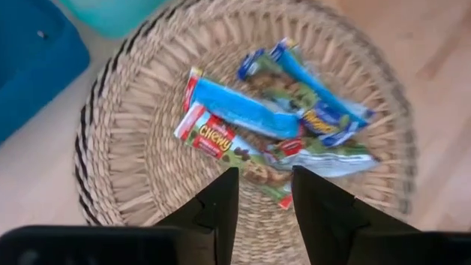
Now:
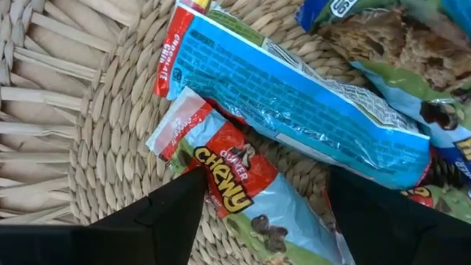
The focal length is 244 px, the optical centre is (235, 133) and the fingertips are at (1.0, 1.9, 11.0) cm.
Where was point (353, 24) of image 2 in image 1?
[257, 76]
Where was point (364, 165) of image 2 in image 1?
[271, 128]
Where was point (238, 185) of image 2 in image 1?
[224, 138]
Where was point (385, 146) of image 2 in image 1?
[278, 121]
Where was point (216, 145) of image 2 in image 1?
[210, 123]
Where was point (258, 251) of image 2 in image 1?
[240, 163]
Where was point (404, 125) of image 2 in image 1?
[284, 112]
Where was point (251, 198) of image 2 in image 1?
[231, 141]
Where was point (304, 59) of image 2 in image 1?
[243, 91]
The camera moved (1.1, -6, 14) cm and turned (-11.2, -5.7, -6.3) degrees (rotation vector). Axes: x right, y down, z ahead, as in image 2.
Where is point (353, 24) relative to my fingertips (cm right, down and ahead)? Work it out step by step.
In image 1: (257, 76)
Lens distortion: small
With the camera's turn undone = (257, 76) rotated by (11.2, 5.7, 6.3) degrees = (294, 26)
Shift in x = 294 - 353 = -59 px
Pixels from centre = 294 - 235 = 59 px
Depth = (focal length * move right - pixels from centre * move ahead) / shift = (244 * 1.1 - 59 * 14) / (-59) = (268.4 - 826) / (-59) = -557.6 / (-59) = 9.5 cm
Right of the camera = (x - centre x) * depth / focal length = (353 - 235) * 9.5 / 244 = 4.6 cm
Down from the camera = (y - centre y) * depth / focal length = (24 - 133) * 9.5 / 244 = -4.2 cm
From the fingertips = (right, down, depth) - fingertips = (4.6, -4.2, 9.5) - (1.0, 1.9, 11.0) = (3.6, -6.1, -1.5) cm
Between the fingers? no
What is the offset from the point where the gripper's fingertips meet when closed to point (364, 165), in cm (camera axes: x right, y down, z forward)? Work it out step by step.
In image 1: (271, 128)
Lens distortion: small
With the camera's turn undone = (271, 128) rotated by (11.2, 5.7, 6.3) degrees = (300, 85)
Shift in y = 85 - 165 = -80 px
Pixels from centre = 85 - 133 = -48 px
Depth = (focal length * move down - pixels from centre * move ahead) / shift = (244 * (-6) - (-48) * 14) / (-80) = (-1464 - (-672)) / (-80) = -792 / (-80) = 9.9 cm
Right of the camera = (x - centre x) * depth / focal length = (364 - 235) * 9.9 / 244 = 5.2 cm
Down from the camera = (y - centre y) * depth / focal length = (165 - 133) * 9.9 / 244 = 1.3 cm
From the fingertips = (right, down, depth) - fingertips = (5.2, 1.3, 9.9) - (1.0, 1.9, 11.0) = (4.2, -0.6, -1.1) cm
Between the fingers? maybe
